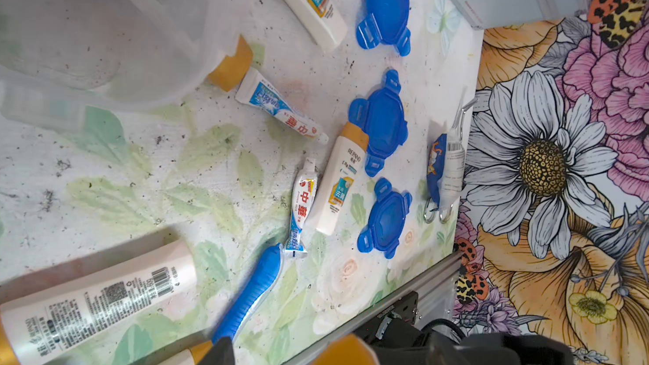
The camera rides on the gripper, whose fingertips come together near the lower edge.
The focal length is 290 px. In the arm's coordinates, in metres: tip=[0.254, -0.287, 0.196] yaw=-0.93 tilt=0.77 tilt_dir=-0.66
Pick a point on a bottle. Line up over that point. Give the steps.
Bottle: at (27, 331)
Going straight down, the gripper lands at: (169, 206)
Offset right in the picture ≈ -0.084 m
Offset up in the picture ≈ -0.042 m
Picture right, in the arm's axes = (cos(yaw), sin(yaw)) = (cos(-0.93), sin(-0.93)) = (0.598, -0.802)
Picture up, in the arm's axes = (-sin(yaw), cos(yaw)) = (0.802, 0.598)
Move = offset right × picture right + offset up × picture up = -0.084 × (0.598, -0.802) + (-0.042) × (0.802, 0.598) = (-0.084, 0.042) m
Target = tip + move = (0.254, -0.287) + (-0.084, 0.042) = (0.170, -0.245) m
Length of the move = √((-0.084)² + 0.042²) = 0.094 m
Lined up to begin with (within 0.02 m)? 0.094 ≥ 0.02, so no
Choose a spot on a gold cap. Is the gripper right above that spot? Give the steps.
Gold cap: at (231, 70)
Going straight down, the gripper lands at: (169, 206)
Offset right in the picture ≈ 0.050 m
Offset up in the picture ≈ 0.092 m
Picture right, in the arm's axes = (cos(yaw), sin(yaw)) = (cos(-0.93), sin(-0.93)) = (0.598, -0.802)
Picture up, in the arm's axes = (-sin(yaw), cos(yaw)) = (0.802, 0.598)
Move = offset right × picture right + offset up × picture up = 0.050 × (0.598, -0.802) + 0.092 × (0.802, 0.598) = (0.104, 0.015) m
Target = tip + move = (0.254, -0.287) + (0.104, 0.015) = (0.358, -0.272) m
Length of the move = √(0.104² + 0.015²) = 0.105 m
Lined up (within 0.02 m)? 0.105 ≥ 0.02, so no
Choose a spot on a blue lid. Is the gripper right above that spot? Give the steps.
Blue lid: at (386, 223)
Going straight down, the gripper lands at: (169, 206)
Offset right in the picture ≈ 0.273 m
Offset up in the picture ≈ -0.092 m
Picture right, in the arm's axes = (cos(yaw), sin(yaw)) = (cos(-0.93), sin(-0.93)) = (0.598, -0.802)
Picture up, in the arm's axes = (-sin(yaw), cos(yaw)) = (0.802, 0.598)
Move = offset right × picture right + offset up × picture up = 0.273 × (0.598, -0.802) + (-0.092) × (0.802, 0.598) = (0.089, -0.274) m
Target = tip + move = (0.254, -0.287) + (0.089, -0.274) = (0.343, -0.561) m
Length of the move = √(0.089² + (-0.274)²) = 0.288 m
Lined up (within 0.02 m)? 0.288 ≥ 0.02, so no
